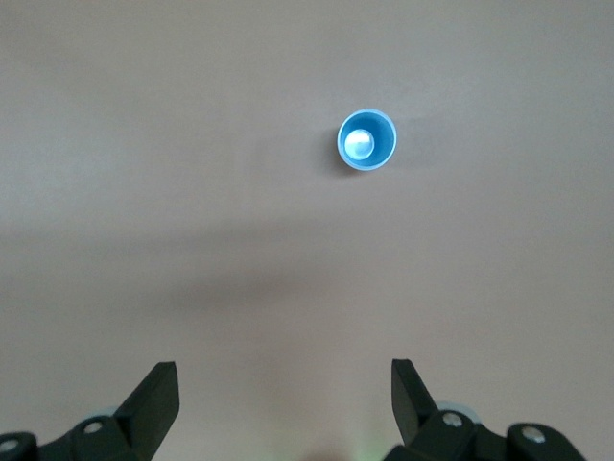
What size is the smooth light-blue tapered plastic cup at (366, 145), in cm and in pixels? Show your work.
Real size ≈ 8.9 cm
Edge pixels: (366, 109), (366, 170)
Size in pixels = 170 − 109 = 61 px
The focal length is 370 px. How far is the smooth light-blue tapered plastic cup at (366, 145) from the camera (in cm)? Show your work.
Distance = focal length × real size ÷ size in pixels = 370 × 8.9 ÷ 61 = 54.0 cm
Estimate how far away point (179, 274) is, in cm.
65.4
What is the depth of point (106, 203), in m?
0.638
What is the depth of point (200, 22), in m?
0.579
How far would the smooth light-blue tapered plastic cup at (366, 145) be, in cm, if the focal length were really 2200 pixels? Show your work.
Distance = focal length × real size ÷ size in pixels = 2200 × 8.9 ÷ 61 = 321.0 cm
